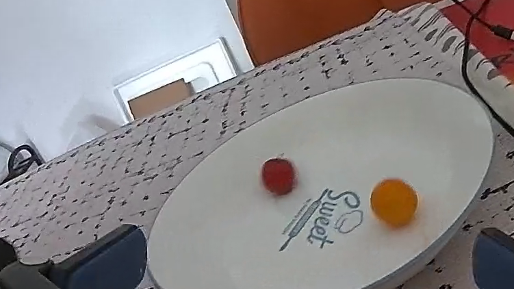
Seen from the camera, in which direction would pushing the small orange at <393, 198> sideways never bring it nearer to the small red fruit at <278, 173>: right or left? -> Right
To slide the small orange at <393, 198> away from the small red fruit at <278, 173>, which way do I push it, left or right, from the camera's view? -> Right
